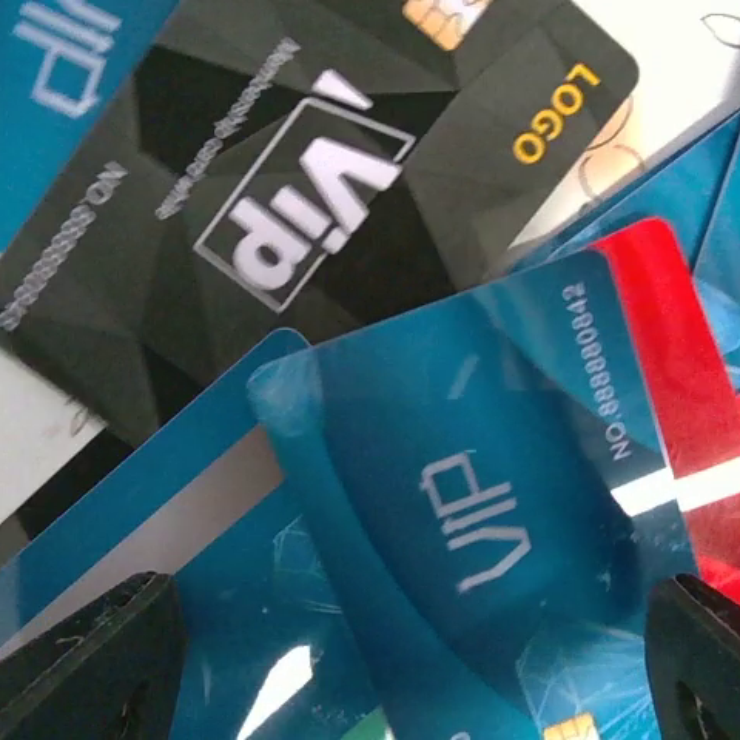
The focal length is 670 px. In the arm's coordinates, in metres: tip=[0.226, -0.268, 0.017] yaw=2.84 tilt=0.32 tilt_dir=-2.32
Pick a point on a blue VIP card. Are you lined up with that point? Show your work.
Blue VIP card: pixel (458, 423)
Going straight down, the gripper lands at: (413, 593)
Gap right in the image ≈ 0.007 m
Gap up in the image ≈ 0.025 m
Image right, in the arm's axes = (cos(yaw), sin(yaw)) = (cos(2.84), sin(2.84)) = (-0.955, 0.297)
Image up, in the arm's axes = (-sin(yaw), cos(yaw)) = (-0.297, -0.955)
Move = gap right × image right + gap up × image up = 0.007 × (-0.955, 0.297) + 0.025 × (-0.297, -0.955) = (-0.014, -0.022) m
Goal = tip + move = (0.226, -0.268) + (-0.014, -0.022) = (0.212, -0.290) m
Length of the move = √((-0.014)² + (-0.022)²) = 0.026 m
Lined up (within 0.02 m)? 0.026 ≥ 0.02, so no
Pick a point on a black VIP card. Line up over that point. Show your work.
Black VIP card: pixel (332, 147)
Going straight down, the gripper lands at: (413, 593)
Gap right in the image ≈ -0.010 m
Gap up in the image ≈ 0.064 m
Image right, in the arm's axes = (cos(yaw), sin(yaw)) = (cos(2.84), sin(2.84)) = (-0.955, 0.297)
Image up, in the arm's axes = (-sin(yaw), cos(yaw)) = (-0.297, -0.955)
Move = gap right × image right + gap up × image up = -0.010 × (-0.955, 0.297) + 0.064 × (-0.297, -0.955) = (-0.009, -0.064) m
Goal = tip + move = (0.226, -0.268) + (-0.009, -0.064) = (0.217, -0.332) m
Length of the move = √((-0.009)² + (-0.064)²) = 0.065 m
Lined up to begin with (within 0.02 m)? 0.065 ≥ 0.02, so no
